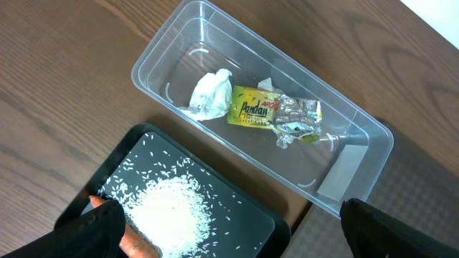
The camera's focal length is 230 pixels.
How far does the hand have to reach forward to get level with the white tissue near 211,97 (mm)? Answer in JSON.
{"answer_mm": 241}

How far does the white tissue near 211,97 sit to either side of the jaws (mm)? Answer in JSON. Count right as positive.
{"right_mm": -28}

